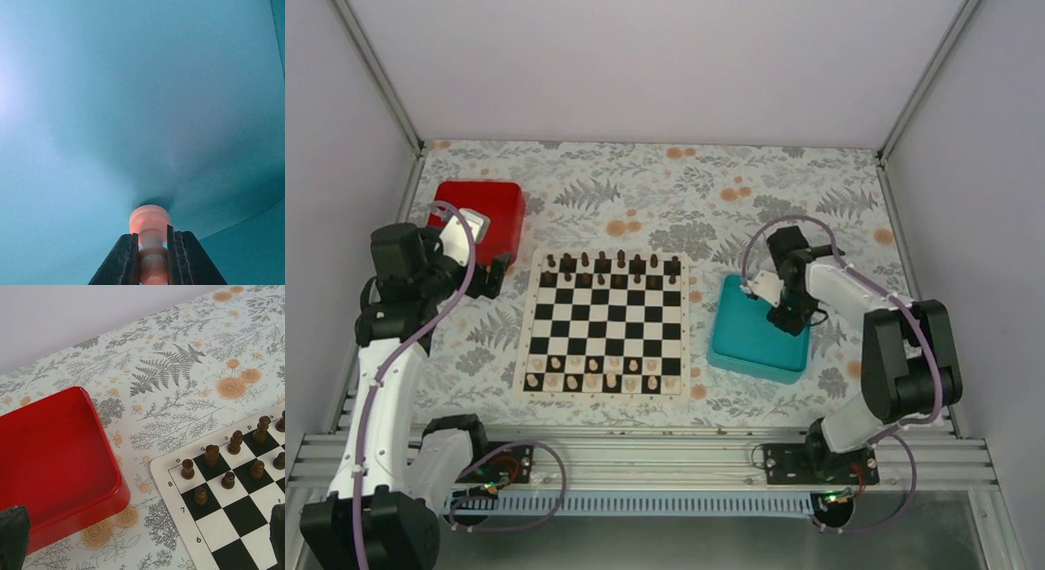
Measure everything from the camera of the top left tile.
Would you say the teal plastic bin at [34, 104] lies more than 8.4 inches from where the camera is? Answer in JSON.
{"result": false}

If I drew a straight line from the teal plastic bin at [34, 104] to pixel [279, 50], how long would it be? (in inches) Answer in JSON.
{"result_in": 3.2}

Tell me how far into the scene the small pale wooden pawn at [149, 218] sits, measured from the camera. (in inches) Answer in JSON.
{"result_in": 4.3}

